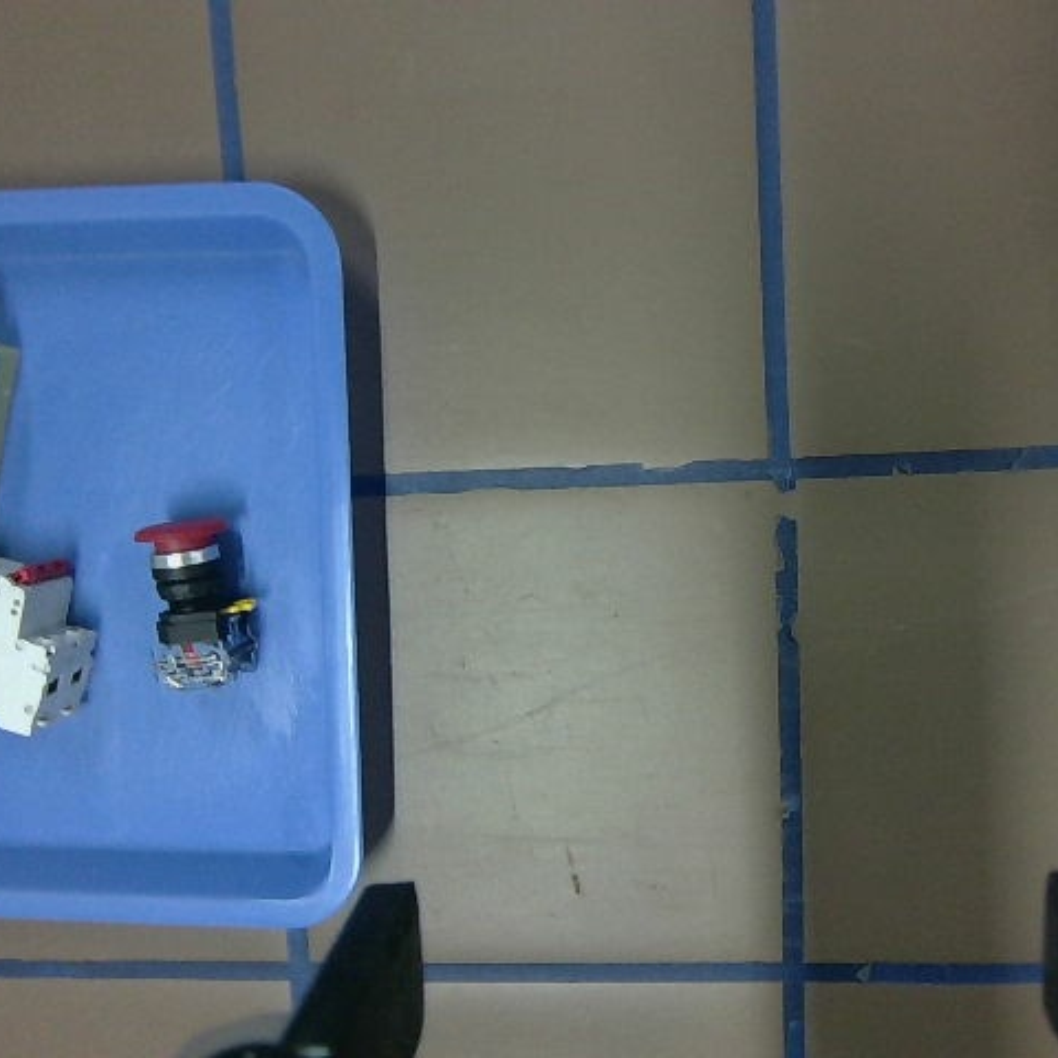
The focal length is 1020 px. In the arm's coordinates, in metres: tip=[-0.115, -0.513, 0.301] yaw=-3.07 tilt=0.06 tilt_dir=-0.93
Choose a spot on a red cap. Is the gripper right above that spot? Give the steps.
Red cap: pixel (195, 534)
Spot straight below the gripper: (699, 615)
Gap right in the picture: about -0.223 m
Gap up in the picture: about 0.043 m
Picture right, in the arm's axes = (cos(yaw), sin(yaw)) = (cos(-3.07), sin(-3.07)) = (-0.997, -0.072)
Picture up, in the arm's axes = (-sin(yaw), cos(yaw)) = (0.072, -0.997)
Move = gap right * picture right + gap up * picture up = -0.223 * (-0.997, -0.072) + 0.043 * (0.072, -0.997) = (0.225, -0.027) m
Target = tip + move = (-0.115, -0.513) + (0.225, -0.027) = (0.110, -0.540) m
Distance to move = sqrt(0.225^2 + (-0.027)^2) = 0.227 m
Lined up (within 0.02 m)? 0.227 >= 0.02, so no
